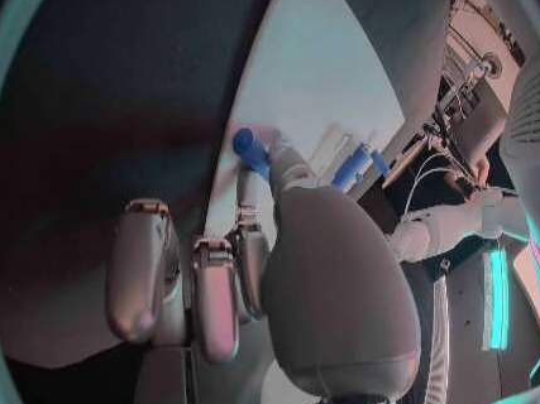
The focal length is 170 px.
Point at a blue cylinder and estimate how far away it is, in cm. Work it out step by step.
Position in the image: (247, 144)
Opposite edges: (243, 162), (263, 147)
Size in the image = √((263 − 243)² + (162 − 147)²) = 25 px
Physical size ≈ 1.6 cm
Depth = focal length × physical size / size in the image = 170 × 1.6 / 25 = 10.9 cm
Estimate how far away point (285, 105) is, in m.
0.104
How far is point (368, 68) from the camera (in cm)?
11.8
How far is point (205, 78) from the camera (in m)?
0.067
